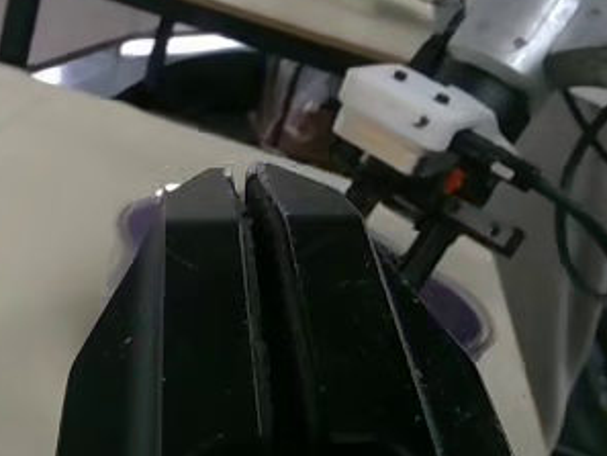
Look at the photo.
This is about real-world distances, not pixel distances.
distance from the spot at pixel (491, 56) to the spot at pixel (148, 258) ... 31.9 cm.
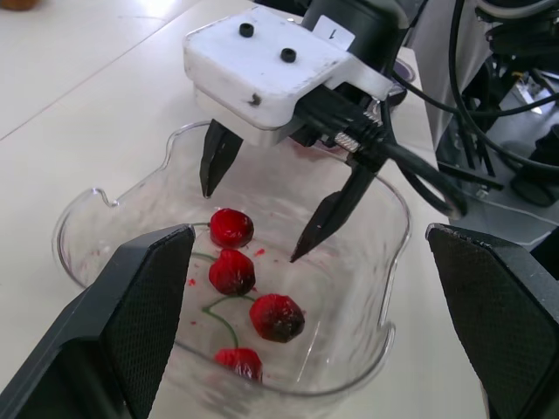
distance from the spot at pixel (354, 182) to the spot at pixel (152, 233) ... 11.1 cm.
